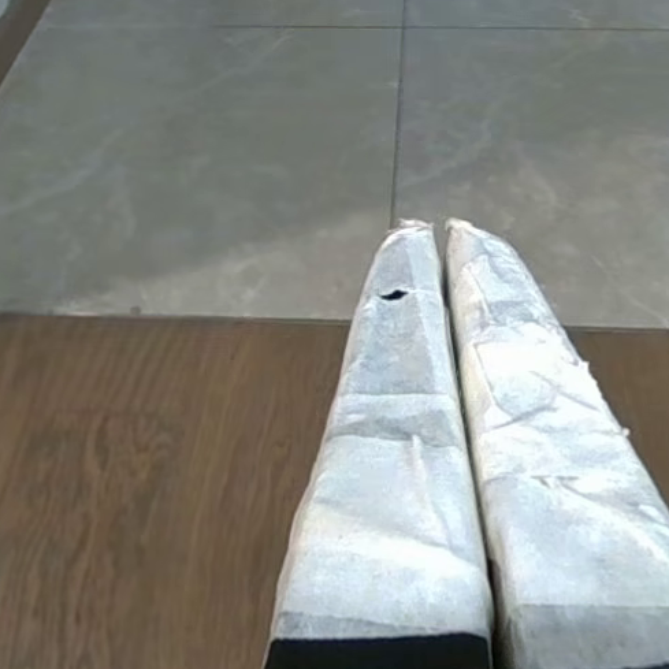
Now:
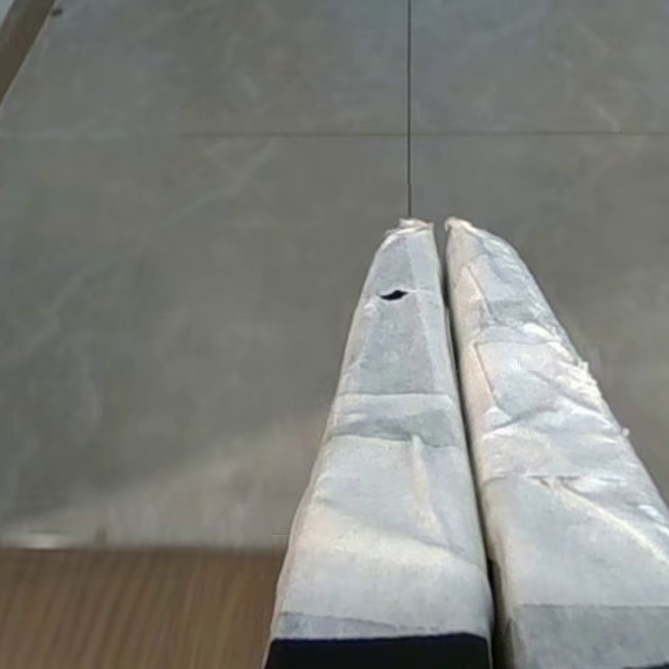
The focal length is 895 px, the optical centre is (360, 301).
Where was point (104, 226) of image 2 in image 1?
[140, 93]
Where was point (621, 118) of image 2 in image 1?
[591, 18]
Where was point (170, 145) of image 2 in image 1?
[196, 34]
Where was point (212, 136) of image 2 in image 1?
[233, 27]
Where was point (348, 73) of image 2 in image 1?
out of view
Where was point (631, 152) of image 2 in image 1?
[596, 44]
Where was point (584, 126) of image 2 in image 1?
[558, 23]
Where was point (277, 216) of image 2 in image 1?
[287, 88]
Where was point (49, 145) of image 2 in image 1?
[92, 33]
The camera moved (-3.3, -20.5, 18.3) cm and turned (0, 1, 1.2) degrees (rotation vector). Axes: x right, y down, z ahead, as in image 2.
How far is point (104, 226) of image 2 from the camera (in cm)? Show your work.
Match in image 1: (140, 93)
Lens distortion: small
Corrected for the turn = (140, 93) rotated by (0, -1, -1.2) degrees = (119, 97)
Shift in y = 97 − 226 = -129 px
Pixels from centre = 97 − 301 = -204 px
Depth = (focal length × move down − pixels from centre × move ahead) ÷ shift = (895 × (-20.5) − (-204) × 18.3) ÷ (-129) = (-18347.5 − (-3733.2)) ÷ (-129) = -14614.3 ÷ (-129) = 113.3 cm
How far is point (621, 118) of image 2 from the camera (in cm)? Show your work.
Match in image 1: (591, 18)
Lens distortion: small
Corrected for the turn = (591, 18) rotated by (0, -1, -1.2) degrees = (568, 15)
Shift in y = 15 − 118 = -103 px
Pixels from centre = 15 − 301 = -286 px
Depth = (focal length × move down − pixels from centre × move ahead) ÷ shift = (895 × (-20.5) − (-286) × 18.3) ÷ (-103) = (-18347.5 − (-5233.8)) ÷ (-103) = -13113.7 ÷ (-103) = 127.3 cm
